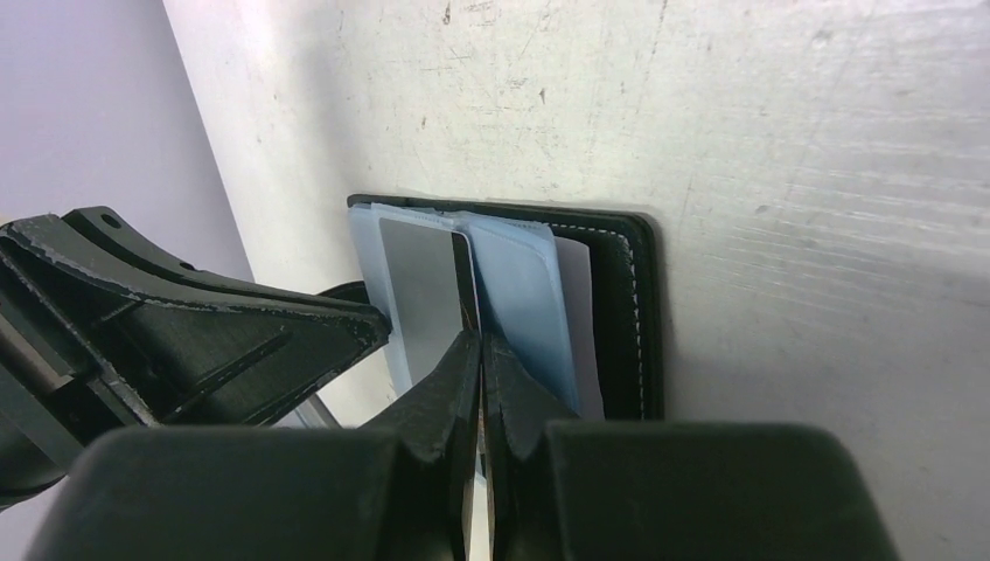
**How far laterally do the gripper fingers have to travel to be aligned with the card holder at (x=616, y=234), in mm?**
Right 27 mm

